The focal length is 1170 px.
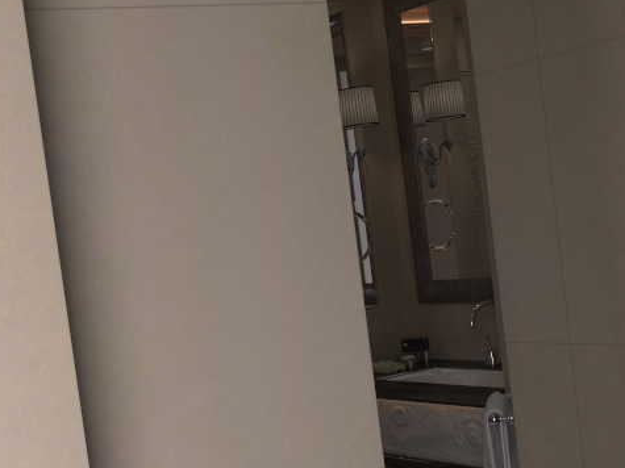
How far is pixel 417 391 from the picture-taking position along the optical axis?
433 centimetres

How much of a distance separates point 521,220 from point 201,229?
1.43 meters

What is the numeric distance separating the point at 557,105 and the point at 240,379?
1.39m

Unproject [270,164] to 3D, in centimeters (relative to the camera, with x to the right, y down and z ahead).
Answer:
(-6, -9, 152)

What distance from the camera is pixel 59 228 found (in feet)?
4.43

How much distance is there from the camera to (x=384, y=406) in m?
4.55

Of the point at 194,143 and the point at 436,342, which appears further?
the point at 436,342

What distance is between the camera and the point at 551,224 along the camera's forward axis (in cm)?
267

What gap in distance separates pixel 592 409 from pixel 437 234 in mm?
2354

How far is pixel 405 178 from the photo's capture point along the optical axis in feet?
16.6

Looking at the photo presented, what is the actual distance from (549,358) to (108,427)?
1.56 meters

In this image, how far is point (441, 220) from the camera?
4920 mm

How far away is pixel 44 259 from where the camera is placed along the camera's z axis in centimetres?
122

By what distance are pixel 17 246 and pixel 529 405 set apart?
1825 millimetres

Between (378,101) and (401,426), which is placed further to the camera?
(378,101)

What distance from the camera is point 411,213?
198 inches

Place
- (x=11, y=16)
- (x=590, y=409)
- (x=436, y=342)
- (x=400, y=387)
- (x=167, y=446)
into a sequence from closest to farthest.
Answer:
1. (x=11, y=16)
2. (x=167, y=446)
3. (x=590, y=409)
4. (x=400, y=387)
5. (x=436, y=342)

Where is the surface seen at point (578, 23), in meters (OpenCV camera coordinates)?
(0.55, -0.44, 2.56)

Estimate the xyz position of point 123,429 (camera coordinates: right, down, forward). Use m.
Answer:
(-0.23, 0.23, 1.38)

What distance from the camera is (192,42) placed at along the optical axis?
4.82 ft

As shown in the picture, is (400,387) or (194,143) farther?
(400,387)

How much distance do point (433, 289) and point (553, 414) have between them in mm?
2257

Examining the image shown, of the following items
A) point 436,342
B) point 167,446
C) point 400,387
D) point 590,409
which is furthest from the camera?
point 436,342
